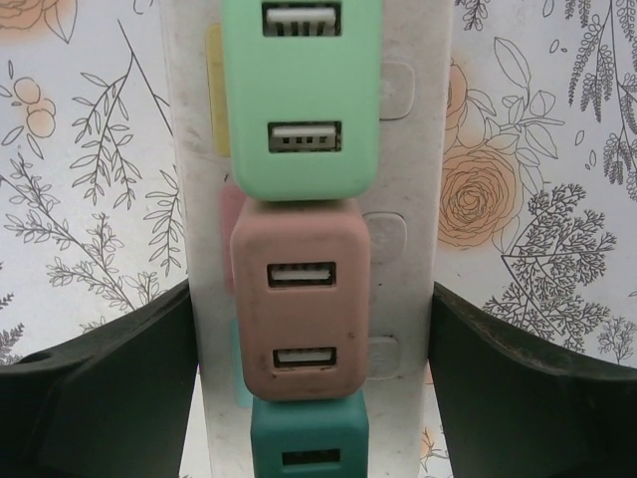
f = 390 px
If the robot grabbed the white socket strip when it meant to grab the teal end plug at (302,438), did it err to the left or right?
Right

Which direction, left or right, should a viewer glance to move from the white socket strip over to the teal end plug in this picture?
Left

In top-left-origin pixel coordinates, would checking whether the y of the teal end plug exceeds the y of the white socket strip return true?
Yes

